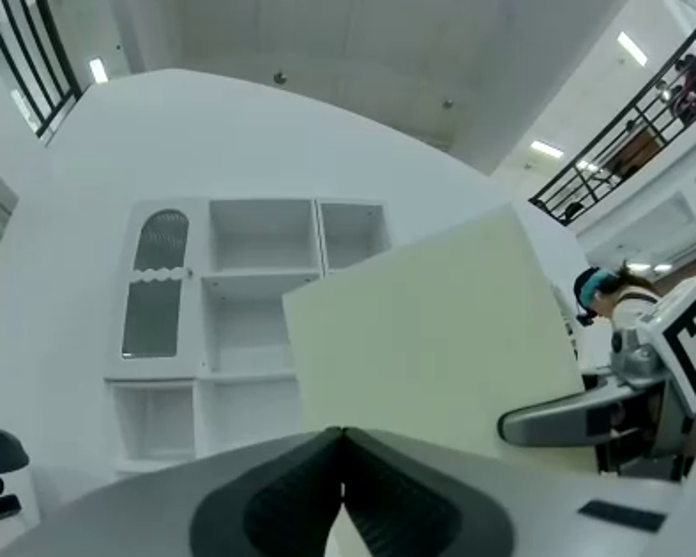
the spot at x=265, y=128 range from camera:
148.7 cm
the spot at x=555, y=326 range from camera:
17.9 cm
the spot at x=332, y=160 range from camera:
147.8 cm
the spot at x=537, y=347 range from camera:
17.7 cm
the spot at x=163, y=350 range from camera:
64.9 cm
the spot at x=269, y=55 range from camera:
347.9 cm
